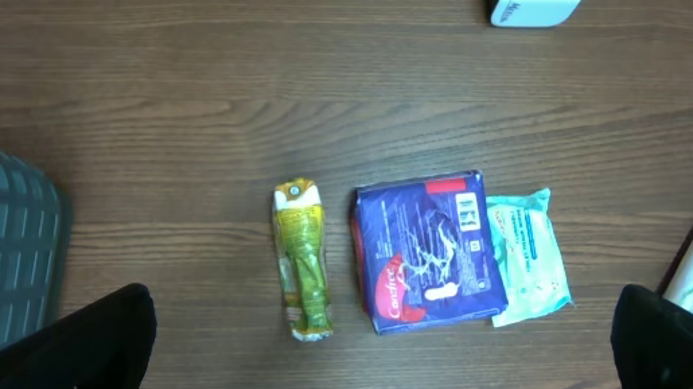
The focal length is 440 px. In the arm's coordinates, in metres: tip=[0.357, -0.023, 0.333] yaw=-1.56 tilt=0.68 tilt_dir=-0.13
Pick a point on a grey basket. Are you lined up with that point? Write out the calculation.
Grey basket: pixel (7, 209)
Going straight down, the gripper lands at: (333, 263)
Error right in the picture: about -0.239 m
Error up in the picture: about 0.039 m
Picture right, in the arm's axes = (cos(yaw), sin(yaw)) = (cos(-1.56), sin(-1.56)) = (0.011, -1.000)
Picture up, in the arm's axes = (-sin(yaw), cos(yaw)) = (1.000, 0.011)
Move = error right * picture right + error up * picture up = -0.239 * (0.011, -1.000) + 0.039 * (1.000, 0.011) = (0.036, 0.239) m
New position = tip + move = (0.357, -0.023) + (0.036, 0.239) = (0.393, 0.216) m
Distance to move = sqrt(0.036^2 + 0.239^2) = 0.242 m
Lined up (within 0.02 m)? 0.242 >= 0.02, so no
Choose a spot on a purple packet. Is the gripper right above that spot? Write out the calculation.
Purple packet: pixel (425, 263)
Going straight down, the gripper lands at: (333, 263)
Error right in the picture: about 0.077 m
Error up in the picture: about 0.003 m
Picture right, in the arm's axes = (cos(yaw), sin(yaw)) = (cos(-1.56), sin(-1.56)) = (0.011, -1.000)
Picture up, in the arm's axes = (-sin(yaw), cos(yaw)) = (1.000, 0.011)
Move = error right * picture right + error up * picture up = 0.077 * (0.011, -1.000) + 0.003 * (1.000, 0.011) = (0.004, -0.077) m
New position = tip + move = (0.357, -0.023) + (0.004, -0.077) = (0.361, -0.100) m
Distance to move = sqrt(0.004^2 + (-0.077)^2) = 0.077 m
Lined up (within 0.02 m)? 0.077 >= 0.02, so no
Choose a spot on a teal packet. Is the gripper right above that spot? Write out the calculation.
Teal packet: pixel (528, 255)
Going straight down, the gripper lands at: (333, 263)
Error right in the picture: about 0.183 m
Error up in the picture: about 0.010 m
Picture right, in the arm's axes = (cos(yaw), sin(yaw)) = (cos(-1.56), sin(-1.56)) = (0.011, -1.000)
Picture up, in the arm's axes = (-sin(yaw), cos(yaw)) = (1.000, 0.011)
Move = error right * picture right + error up * picture up = 0.183 * (0.011, -1.000) + 0.010 * (1.000, 0.011) = (0.012, -0.183) m
New position = tip + move = (0.357, -0.023) + (0.012, -0.183) = (0.369, -0.206) m
Distance to move = sqrt(0.012^2 + (-0.183)^2) = 0.183 m
Lined up (within 0.02 m)? 0.183 >= 0.02, so no
